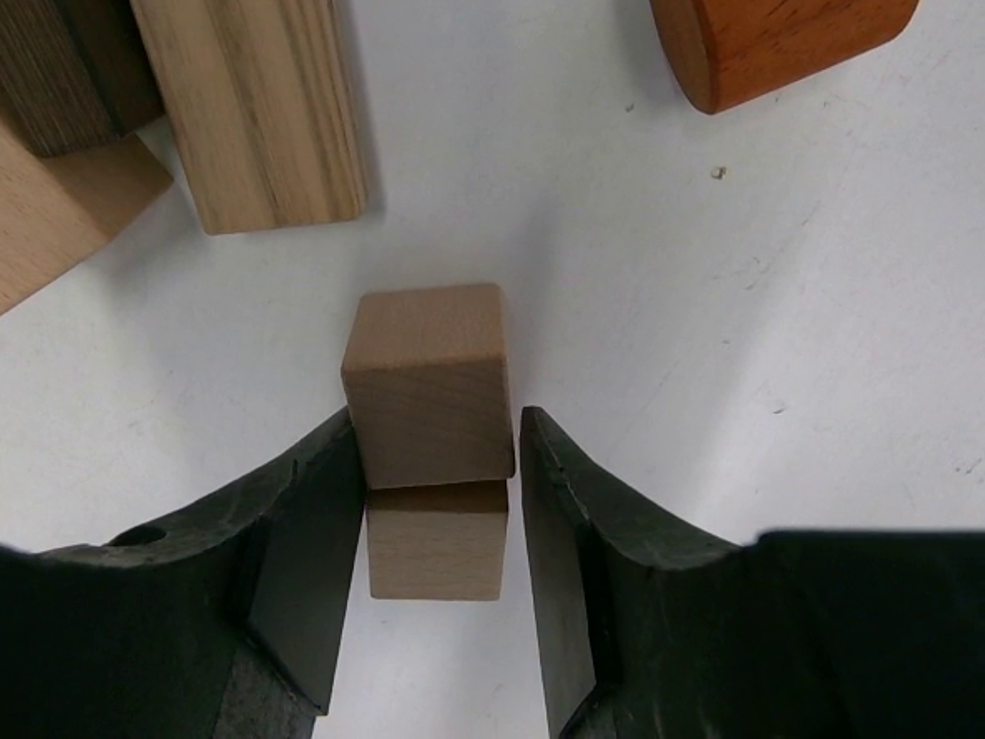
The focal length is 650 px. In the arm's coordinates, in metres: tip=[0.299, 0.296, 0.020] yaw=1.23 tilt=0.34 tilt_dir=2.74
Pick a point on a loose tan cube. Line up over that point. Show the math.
Loose tan cube: at (22, 191)
Spot straight below the gripper: (443, 417)
Gap right in the image: about -0.063 m
Gap up in the image: about 0.060 m
Image right, in the arm's axes = (cos(yaw), sin(yaw)) = (cos(1.23), sin(1.23)) = (0.334, 0.942)
Image up, in the arm's axes = (-sin(yaw), cos(yaw)) = (-0.942, 0.334)
Move = gap right * image right + gap up * image up = -0.063 * (0.334, 0.942) + 0.060 * (-0.942, 0.334) = (-0.078, -0.039) m
Goal = tip + move = (0.299, 0.296) + (-0.078, -0.039) = (0.221, 0.257) m
Distance to move = sqrt((-0.078)^2 + (-0.039)^2) = 0.087 m
Lined up before moving (within 0.02 m)? 0.087 >= 0.02, so no
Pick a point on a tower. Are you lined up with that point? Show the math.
Tower: at (429, 442)
Spot straight below the gripper: (443, 417)
Gap right in the image: about -0.002 m
Gap up in the image: about 0.011 m, after correcting for the viewing angle (in raw pixels, the point is below the landing spot)
Image right, in the arm's axes = (cos(yaw), sin(yaw)) = (cos(1.23), sin(1.23)) = (0.334, 0.942)
Image up, in the arm's axes = (-sin(yaw), cos(yaw)) = (-0.942, 0.334)
Move = gap right * image right + gap up * image up = -0.002 * (0.334, 0.942) + 0.011 * (-0.942, 0.334) = (-0.011, 0.002) m
Goal = tip + move = (0.299, 0.296) + (-0.011, 0.002) = (0.288, 0.298) m
Distance to move = sqrt((-0.011)^2 + 0.002^2) = 0.011 m
Lined up (within 0.02 m)? 0.011 < 0.02, so yes
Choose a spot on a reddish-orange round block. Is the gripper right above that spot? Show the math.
Reddish-orange round block: at (786, 17)
Spot straight below the gripper: (443, 417)
Gap right in the image: about 0.050 m
Gap up in the image: about 0.084 m
Image right, in the arm's axes = (cos(yaw), sin(yaw)) = (cos(1.23), sin(1.23)) = (0.334, 0.942)
Image up, in the arm's axes = (-sin(yaw), cos(yaw)) = (-0.942, 0.334)
Move = gap right * image right + gap up * image up = 0.050 * (0.334, 0.942) + 0.084 * (-0.942, 0.334) = (-0.062, 0.075) m
Goal = tip + move = (0.299, 0.296) + (-0.062, 0.075) = (0.237, 0.371) m
Distance to move = sqrt((-0.062)^2 + 0.075^2) = 0.097 m
Lined up (within 0.02 m)? 0.097 >= 0.02, so no
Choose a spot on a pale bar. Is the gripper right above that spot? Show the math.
Pale bar: at (240, 77)
Spot straight below the gripper: (443, 417)
Gap right in the image: about -0.031 m
Gap up in the image: about 0.075 m
Image right, in the arm's axes = (cos(yaw), sin(yaw)) = (cos(1.23), sin(1.23)) = (0.334, 0.942)
Image up, in the arm's axes = (-sin(yaw), cos(yaw)) = (-0.942, 0.334)
Move = gap right * image right + gap up * image up = -0.031 * (0.334, 0.942) + 0.075 * (-0.942, 0.334) = (-0.081, -0.004) m
Goal = tip + move = (0.299, 0.296) + (-0.081, -0.004) = (0.218, 0.292) m
Distance to move = sqrt((-0.081)^2 + (-0.004)^2) = 0.081 m
Lined up (within 0.02 m)? 0.081 >= 0.02, so no
